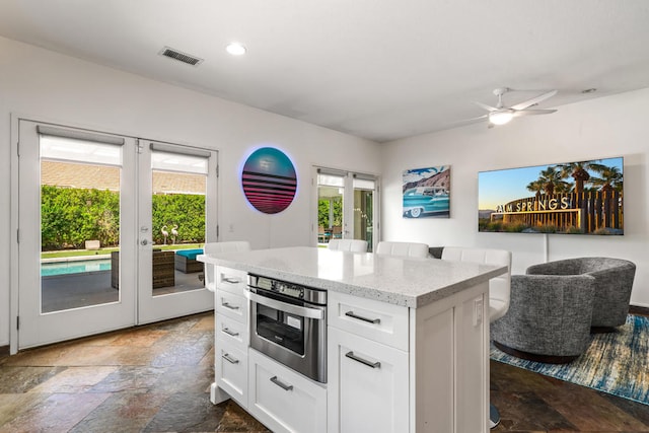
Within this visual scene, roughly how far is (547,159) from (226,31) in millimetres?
4469

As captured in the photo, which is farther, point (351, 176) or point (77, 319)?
point (351, 176)

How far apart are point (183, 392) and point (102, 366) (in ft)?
2.96

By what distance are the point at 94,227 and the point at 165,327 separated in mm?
1279

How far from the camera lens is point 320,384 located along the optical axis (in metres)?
1.46

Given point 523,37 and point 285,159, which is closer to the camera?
point 523,37

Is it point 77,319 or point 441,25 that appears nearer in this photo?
point 441,25

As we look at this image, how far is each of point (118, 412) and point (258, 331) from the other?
111cm

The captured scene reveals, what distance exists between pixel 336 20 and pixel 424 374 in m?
2.54

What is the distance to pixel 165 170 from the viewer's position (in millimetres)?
3779

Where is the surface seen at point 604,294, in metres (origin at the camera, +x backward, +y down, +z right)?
(-3.18, 0.77, 2.76)

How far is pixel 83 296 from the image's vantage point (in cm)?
328

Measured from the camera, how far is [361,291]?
1254mm

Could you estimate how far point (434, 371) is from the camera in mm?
1238

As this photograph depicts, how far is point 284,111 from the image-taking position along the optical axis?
4715 mm

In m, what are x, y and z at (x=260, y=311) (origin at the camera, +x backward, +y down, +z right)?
(-1.82, 0.54, -0.36)

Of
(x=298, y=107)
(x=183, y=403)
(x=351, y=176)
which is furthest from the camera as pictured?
(x=351, y=176)

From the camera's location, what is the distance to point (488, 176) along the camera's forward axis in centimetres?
498

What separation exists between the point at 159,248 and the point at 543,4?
423 cm

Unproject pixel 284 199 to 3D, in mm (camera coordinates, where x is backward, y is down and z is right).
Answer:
(-4918, -262, -609)

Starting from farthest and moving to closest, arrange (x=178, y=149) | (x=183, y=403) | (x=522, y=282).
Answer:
(x=178, y=149)
(x=522, y=282)
(x=183, y=403)

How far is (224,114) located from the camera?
4.26 meters

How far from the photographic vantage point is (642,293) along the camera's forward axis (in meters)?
3.97
